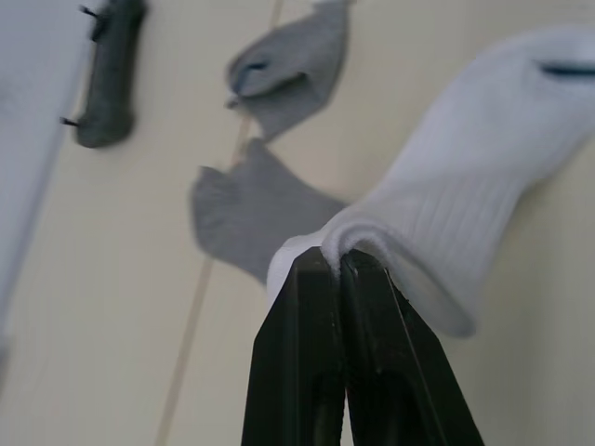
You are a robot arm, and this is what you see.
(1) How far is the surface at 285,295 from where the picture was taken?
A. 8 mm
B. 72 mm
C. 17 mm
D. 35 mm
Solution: B
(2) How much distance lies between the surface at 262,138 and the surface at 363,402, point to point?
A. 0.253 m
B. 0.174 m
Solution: A
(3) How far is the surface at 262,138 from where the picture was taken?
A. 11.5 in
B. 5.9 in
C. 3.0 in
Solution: A
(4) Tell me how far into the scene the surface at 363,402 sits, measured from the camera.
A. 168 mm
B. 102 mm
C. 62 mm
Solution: C
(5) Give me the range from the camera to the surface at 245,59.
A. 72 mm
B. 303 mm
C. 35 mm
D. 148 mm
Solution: B
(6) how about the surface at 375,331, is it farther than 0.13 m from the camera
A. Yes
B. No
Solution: B
